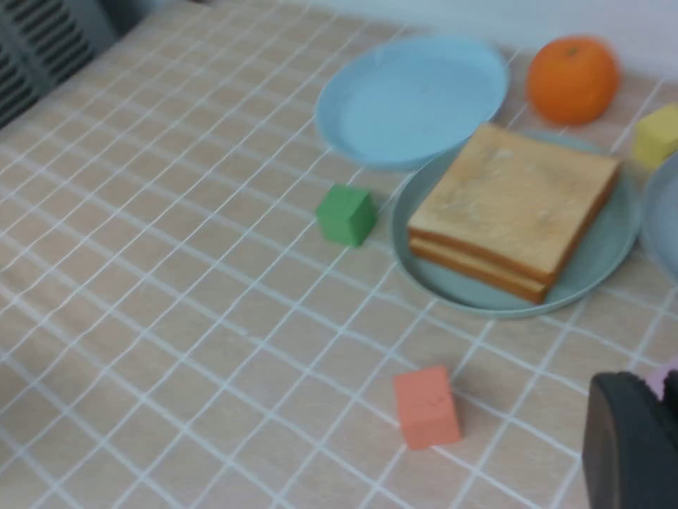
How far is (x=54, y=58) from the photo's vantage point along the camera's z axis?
1.03 metres

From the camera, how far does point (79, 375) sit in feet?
1.71

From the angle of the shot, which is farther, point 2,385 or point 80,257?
point 80,257

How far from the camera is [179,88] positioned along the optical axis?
2.498ft

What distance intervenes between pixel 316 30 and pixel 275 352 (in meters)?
0.44

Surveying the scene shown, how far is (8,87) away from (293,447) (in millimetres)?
813

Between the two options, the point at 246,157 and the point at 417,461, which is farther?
the point at 246,157

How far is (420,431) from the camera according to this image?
385mm

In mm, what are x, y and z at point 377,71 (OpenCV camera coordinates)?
(40, -191, 671)

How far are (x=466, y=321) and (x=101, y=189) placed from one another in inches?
16.28

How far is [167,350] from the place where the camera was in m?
0.51

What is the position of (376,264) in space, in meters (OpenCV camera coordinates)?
(0.030, 0.008, 0.512)

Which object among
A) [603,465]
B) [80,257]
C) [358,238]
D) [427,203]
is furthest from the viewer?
[80,257]

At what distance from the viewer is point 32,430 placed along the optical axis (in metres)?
0.50

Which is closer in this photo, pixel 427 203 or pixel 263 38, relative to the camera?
pixel 427 203

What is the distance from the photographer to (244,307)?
521mm

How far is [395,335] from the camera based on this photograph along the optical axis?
464 millimetres

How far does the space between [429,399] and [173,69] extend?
1.866ft

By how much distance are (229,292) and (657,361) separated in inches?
12.90

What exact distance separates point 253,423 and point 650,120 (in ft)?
1.23

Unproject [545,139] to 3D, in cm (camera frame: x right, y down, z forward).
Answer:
(17.2, -9.6, 52.5)

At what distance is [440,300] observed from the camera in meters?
0.45

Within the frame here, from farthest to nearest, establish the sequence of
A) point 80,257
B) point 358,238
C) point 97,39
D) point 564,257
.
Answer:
point 97,39 > point 80,257 > point 358,238 > point 564,257
